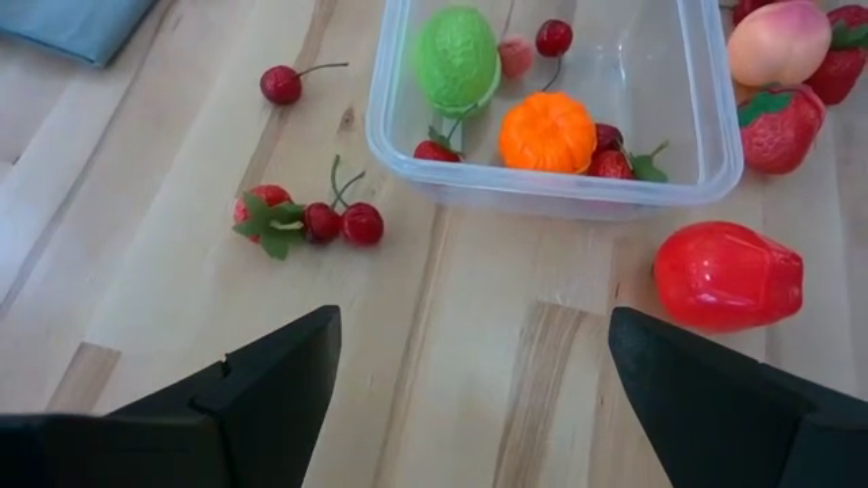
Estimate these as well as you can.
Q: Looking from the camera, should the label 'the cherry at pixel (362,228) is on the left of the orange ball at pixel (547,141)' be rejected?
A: No.
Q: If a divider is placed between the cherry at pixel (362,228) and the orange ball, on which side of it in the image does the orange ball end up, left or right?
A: Right.
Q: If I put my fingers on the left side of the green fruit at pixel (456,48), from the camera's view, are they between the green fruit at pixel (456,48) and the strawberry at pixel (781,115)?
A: No.
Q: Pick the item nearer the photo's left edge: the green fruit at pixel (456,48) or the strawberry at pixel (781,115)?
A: The green fruit.
